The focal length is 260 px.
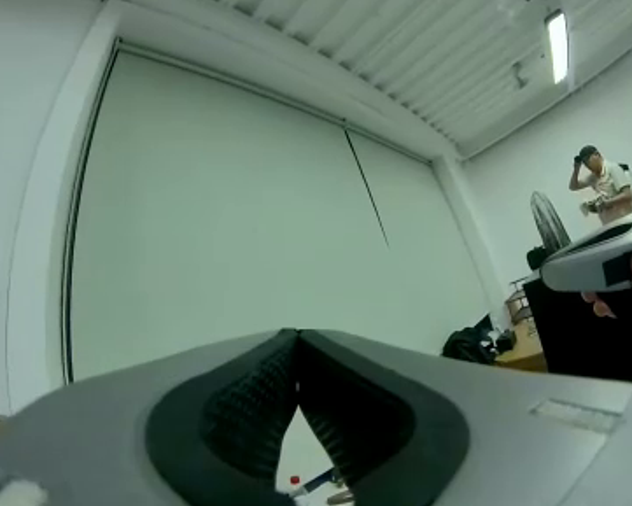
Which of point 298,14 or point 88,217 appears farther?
point 298,14

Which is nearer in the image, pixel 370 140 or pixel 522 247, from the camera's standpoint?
pixel 370 140

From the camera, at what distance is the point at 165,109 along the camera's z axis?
0.952 meters

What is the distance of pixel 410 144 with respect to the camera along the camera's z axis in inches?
97.77

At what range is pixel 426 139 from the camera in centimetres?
251.0

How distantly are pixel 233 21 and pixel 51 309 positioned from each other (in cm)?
156.3

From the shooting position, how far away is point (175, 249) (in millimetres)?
852

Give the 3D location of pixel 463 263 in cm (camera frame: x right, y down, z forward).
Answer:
(148.2, 14.0, 255.7)

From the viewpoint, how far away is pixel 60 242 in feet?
1.814

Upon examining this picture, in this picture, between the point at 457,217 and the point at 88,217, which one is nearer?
the point at 88,217

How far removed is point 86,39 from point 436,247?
264.2 cm

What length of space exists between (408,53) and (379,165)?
3.120 feet

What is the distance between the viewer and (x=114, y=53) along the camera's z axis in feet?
2.664

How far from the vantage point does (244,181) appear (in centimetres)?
113.1

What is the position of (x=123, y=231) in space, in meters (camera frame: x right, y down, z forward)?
(-0.634, -0.050, 0.742)

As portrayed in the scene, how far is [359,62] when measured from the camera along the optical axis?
1692mm

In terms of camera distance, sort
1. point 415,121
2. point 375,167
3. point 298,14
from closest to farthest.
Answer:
point 298,14
point 375,167
point 415,121

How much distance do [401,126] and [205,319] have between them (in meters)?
2.252

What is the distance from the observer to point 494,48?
5.641 feet

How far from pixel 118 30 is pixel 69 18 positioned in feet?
0.909

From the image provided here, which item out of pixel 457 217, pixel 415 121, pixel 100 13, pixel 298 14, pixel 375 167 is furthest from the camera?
pixel 457 217

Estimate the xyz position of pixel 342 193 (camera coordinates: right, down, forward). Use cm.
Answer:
(16.4, -36.0, 158.1)

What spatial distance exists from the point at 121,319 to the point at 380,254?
137.9 centimetres
